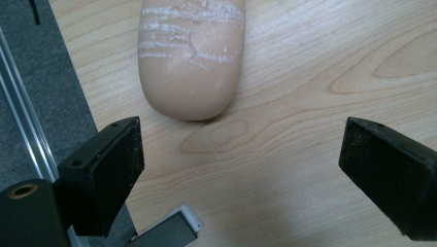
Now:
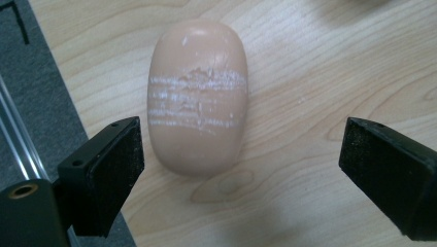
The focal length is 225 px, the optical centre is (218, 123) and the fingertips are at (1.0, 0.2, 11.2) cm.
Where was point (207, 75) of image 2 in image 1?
[201, 5]
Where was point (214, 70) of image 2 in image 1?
[209, 0]
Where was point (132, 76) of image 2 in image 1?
[126, 17]
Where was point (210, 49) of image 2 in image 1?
out of view
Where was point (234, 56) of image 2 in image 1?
out of view
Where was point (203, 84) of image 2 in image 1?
[196, 14]
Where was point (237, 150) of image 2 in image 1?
[230, 91]
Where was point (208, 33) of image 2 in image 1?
out of view
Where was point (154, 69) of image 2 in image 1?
[146, 1]
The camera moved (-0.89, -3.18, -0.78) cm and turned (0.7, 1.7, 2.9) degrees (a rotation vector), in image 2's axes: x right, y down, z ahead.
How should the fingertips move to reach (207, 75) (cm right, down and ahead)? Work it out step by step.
Match in image 1: (201, 5)
Lens distortion: small
Corrected for the turn = (201, 5) rotated by (-0.7, -1.7, -2.9) degrees = (189, 9)
Shift in y = 9 - 75 = -66 px
Pixels from centre = 9 - 123 = -114 px
Depth = (focal length · move down - pixels from centre · move ahead) / shift = (225 · (-3.18) - (-114) · (-0.78)) / (-66) = (-715.5 - 88.92) / (-66) = -804.42 / (-66) = 12.2 cm
Right of the camera = (x - centre x) · depth / focal length = (207 - 218) · 12.2 / 225 = -0.6 cm
Down from the camera = (y - centre y) · depth / focal length = (75 - 123) · 12.2 / 225 = -2.6 cm
Offset = (right, down, depth) - fingertips = (-0.6, -2.6, 12.2) - (1.0, 0.2, 11.2) = (-1.6, -2.8, 1.0) cm
Between the fingers? no
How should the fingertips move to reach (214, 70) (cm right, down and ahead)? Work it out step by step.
Match in image 1: (209, 0)
Lens distortion: small
Corrected for the turn = (209, 0) rotated by (-0.7, -1.7, -2.9) degrees = (196, 4)
Shift in y = 4 - 70 = -66 px
Pixels from centre = 4 - 123 = -119 px
Depth = (focal length · move down - pixels from centre · move ahead) / shift = (225 · (-3.18) - (-119) · (-0.78)) / (-66) = (-715.5 - 92.82) / (-66) = -808.32 / (-66) = 12.2 cm
Right of the camera = (x - centre x) · depth / focal length = (214 - 218) · 12.2 / 225 = -0.2 cm
Down from the camera = (y - centre y) · depth / focal length = (70 - 123) · 12.2 / 225 = -2.9 cm
Offset = (right, down, depth) - fingertips = (-0.2, -2.9, 12.2) - (1.0, 0.2, 11.2) = (-1.2, -3.1, 1.0) cm
Between the fingers? no
